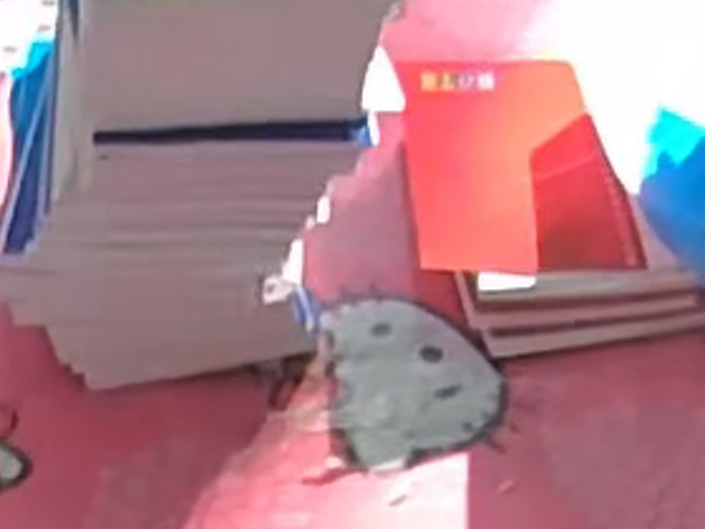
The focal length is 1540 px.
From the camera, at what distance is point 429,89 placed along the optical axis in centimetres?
61.4

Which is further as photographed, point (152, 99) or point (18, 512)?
point (18, 512)

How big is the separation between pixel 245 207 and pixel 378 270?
0.358ft

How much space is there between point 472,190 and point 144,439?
0.497ft

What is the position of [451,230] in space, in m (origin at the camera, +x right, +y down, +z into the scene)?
(0.035, -0.012, 0.548)

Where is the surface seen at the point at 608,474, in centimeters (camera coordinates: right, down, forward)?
(8.3, 6.9, 49.6)

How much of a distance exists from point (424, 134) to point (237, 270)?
13.6cm

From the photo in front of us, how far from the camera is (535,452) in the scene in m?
0.503

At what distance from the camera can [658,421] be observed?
20.29 inches

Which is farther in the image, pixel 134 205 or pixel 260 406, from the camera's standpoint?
pixel 260 406

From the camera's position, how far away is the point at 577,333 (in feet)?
1.745

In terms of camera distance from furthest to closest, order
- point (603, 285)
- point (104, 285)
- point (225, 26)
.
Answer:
point (603, 285) → point (104, 285) → point (225, 26)

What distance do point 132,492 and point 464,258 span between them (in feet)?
0.464

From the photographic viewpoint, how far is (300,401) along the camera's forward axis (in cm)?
51.9

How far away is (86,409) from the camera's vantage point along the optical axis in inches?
20.25

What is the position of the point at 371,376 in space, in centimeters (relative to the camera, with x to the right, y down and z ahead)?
(0.7, 3.9, 52.8)

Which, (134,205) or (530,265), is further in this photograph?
(530,265)

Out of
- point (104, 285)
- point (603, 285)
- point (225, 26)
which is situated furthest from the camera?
point (603, 285)

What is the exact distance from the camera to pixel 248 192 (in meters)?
0.463

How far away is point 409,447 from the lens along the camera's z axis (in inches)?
19.85

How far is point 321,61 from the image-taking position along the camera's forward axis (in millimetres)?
430

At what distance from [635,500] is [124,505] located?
0.536 feet

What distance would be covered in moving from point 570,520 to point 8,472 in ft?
0.592
